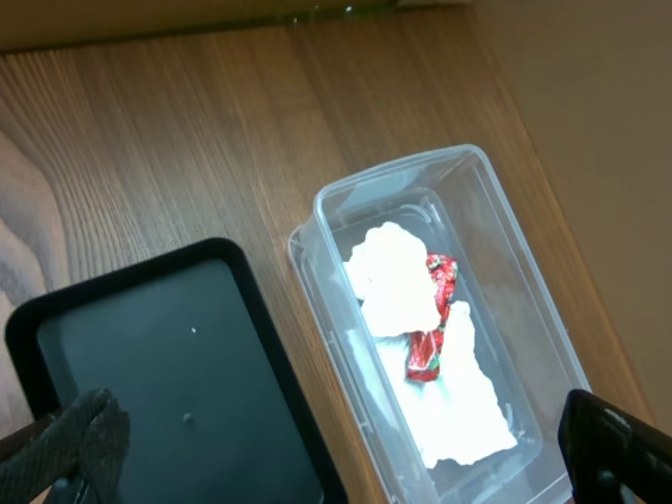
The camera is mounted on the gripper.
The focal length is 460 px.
Input: Exercise: find the lateral displacement from the fingertips to the black tray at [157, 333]. Use cm.
Output: left by 16.2 centimetres
Input: How far away along the pointing direction is the black tray from the gripper fingertips? Use cm.
Output: 25.2 centimetres
